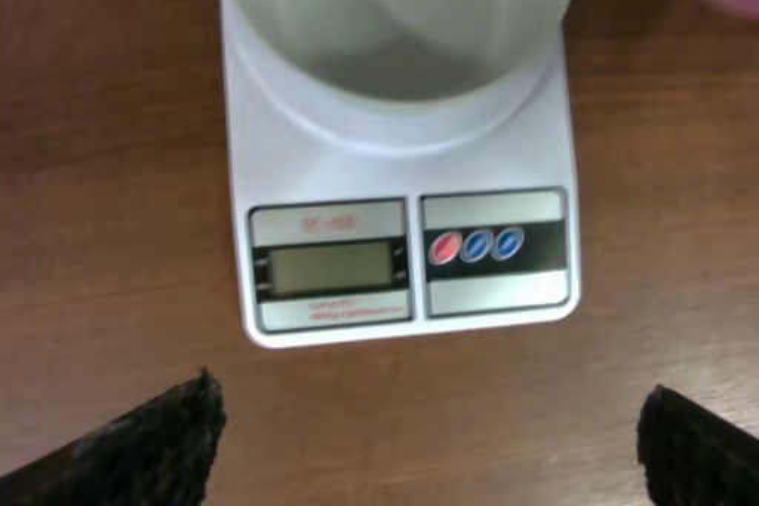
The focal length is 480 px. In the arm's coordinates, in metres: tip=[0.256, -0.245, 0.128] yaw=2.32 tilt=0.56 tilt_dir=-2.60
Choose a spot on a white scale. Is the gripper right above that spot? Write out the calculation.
White scale: pixel (408, 254)
Spot straight below the gripper: (402, 338)
Gap right in the picture ≈ 0.002 m
Gap up in the picture ≈ 0.038 m
Picture right, in the arm's axes = (cos(yaw), sin(yaw)) = (cos(2.32), sin(2.32)) = (-0.681, 0.732)
Picture up, in the arm's axes = (-sin(yaw), cos(yaw)) = (-0.732, -0.681)
Move = gap right × picture right + gap up × picture up = 0.002 × (-0.681, 0.732) + 0.038 × (-0.732, -0.681) = (-0.029, -0.024) m
New position = tip + move = (0.256, -0.245) + (-0.029, -0.024) = (0.227, -0.269) m
Length of the move = √((-0.029)² + (-0.024)²) = 0.038 m
Lined up (within 0.02 m)? 0.038 ≥ 0.02, so no
